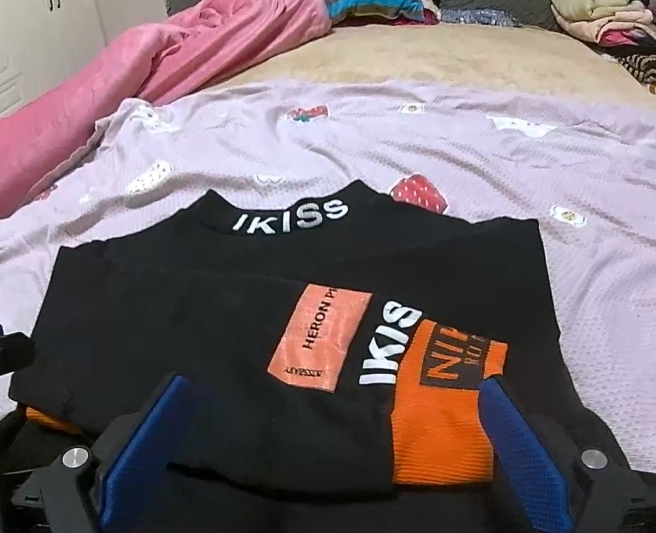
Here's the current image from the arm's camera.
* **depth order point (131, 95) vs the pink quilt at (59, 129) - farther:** Point (131, 95).
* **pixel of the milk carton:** No milk carton in this image.
